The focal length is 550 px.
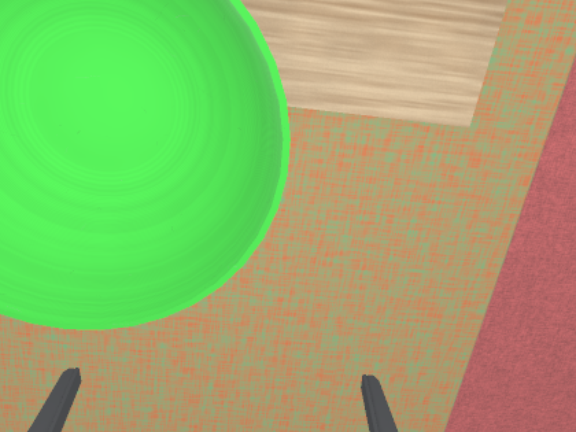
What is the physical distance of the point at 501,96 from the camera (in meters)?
0.29

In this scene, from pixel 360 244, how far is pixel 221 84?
0.13 meters

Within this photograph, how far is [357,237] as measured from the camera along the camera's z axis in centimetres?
32.2

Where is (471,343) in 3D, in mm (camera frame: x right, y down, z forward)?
(117, 82, 364)

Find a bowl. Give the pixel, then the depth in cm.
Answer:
(58,110), 26.8 cm

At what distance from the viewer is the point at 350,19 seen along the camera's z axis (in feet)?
0.87

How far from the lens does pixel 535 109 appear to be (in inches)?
11.62

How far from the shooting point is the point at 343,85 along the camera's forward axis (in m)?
0.28

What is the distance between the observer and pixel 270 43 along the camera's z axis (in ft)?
0.88

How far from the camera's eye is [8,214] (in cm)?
26.7

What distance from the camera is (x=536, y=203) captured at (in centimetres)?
138.1

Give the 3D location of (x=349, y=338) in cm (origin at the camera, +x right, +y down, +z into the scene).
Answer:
(3.8, 7.7, 35.4)
